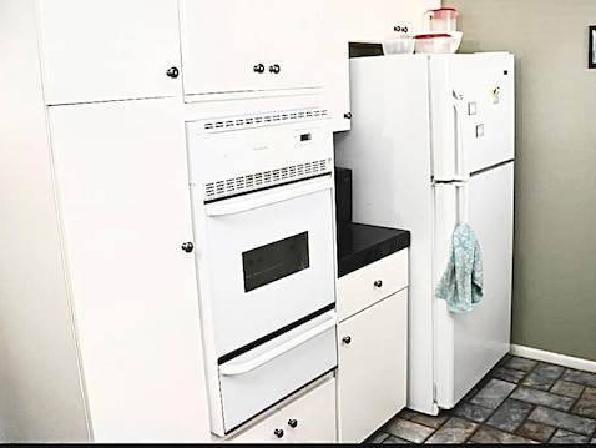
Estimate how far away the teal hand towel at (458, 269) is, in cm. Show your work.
Endpoints: (475, 232), (450, 313)
Actual span ≈ 35.4 cm
Span in the image = √((475 − 450)² + (313 − 232)²) = 85 px
Focal length ≈ 670 px
Depth = focal length × actual span ÷ span in the image = 670 × 35.4 ÷ 85 = 279.0 cm
